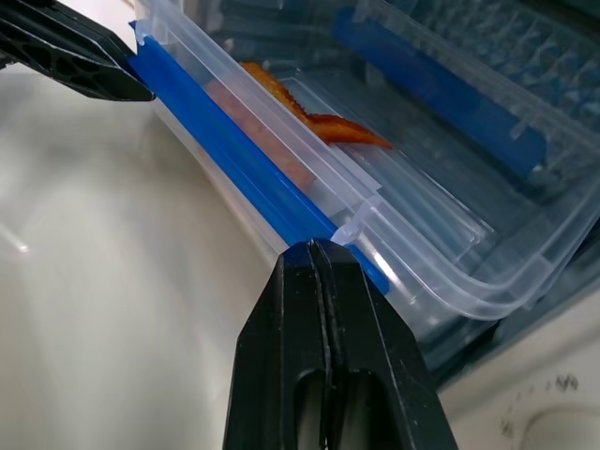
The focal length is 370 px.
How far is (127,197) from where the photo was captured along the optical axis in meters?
0.21

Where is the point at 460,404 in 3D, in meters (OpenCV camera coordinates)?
(0.057, 0.063, 0.126)

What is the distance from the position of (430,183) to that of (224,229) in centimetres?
13.7

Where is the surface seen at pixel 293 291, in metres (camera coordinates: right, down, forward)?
(0.000, 0.013, 0.069)

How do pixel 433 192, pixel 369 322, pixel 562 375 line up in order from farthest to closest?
pixel 433 192, pixel 562 375, pixel 369 322

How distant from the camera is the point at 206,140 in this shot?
0.15 m

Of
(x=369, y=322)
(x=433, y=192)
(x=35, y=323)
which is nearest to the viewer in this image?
(x=369, y=322)

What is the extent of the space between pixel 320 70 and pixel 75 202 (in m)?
0.20

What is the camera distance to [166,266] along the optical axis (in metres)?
0.19

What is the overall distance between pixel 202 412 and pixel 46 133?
0.19m

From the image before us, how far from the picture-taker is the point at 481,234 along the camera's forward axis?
0.22m

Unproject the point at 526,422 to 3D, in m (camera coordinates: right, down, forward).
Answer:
(0.070, 0.061, 0.111)

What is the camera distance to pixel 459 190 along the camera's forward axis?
0.24 metres

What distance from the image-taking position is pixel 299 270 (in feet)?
0.24

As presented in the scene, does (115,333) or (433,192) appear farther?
(433,192)

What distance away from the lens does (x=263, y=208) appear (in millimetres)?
123

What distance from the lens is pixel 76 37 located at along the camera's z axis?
6.13 inches

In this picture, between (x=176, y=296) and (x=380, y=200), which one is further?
(x=176, y=296)

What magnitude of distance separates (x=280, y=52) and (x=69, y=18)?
0.486ft

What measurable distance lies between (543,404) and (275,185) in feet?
0.34

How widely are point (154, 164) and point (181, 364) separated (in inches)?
5.24

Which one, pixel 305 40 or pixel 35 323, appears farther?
pixel 305 40

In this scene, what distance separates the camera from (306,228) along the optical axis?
0.11 metres
